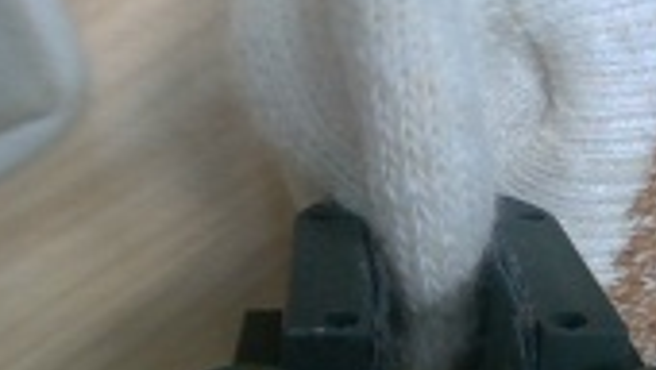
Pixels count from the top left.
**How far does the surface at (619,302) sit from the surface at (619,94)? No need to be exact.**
1 inch.

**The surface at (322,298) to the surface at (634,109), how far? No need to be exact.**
2 inches.

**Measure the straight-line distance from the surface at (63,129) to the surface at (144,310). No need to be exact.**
1 inch.

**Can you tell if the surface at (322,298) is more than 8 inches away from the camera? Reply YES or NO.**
NO.

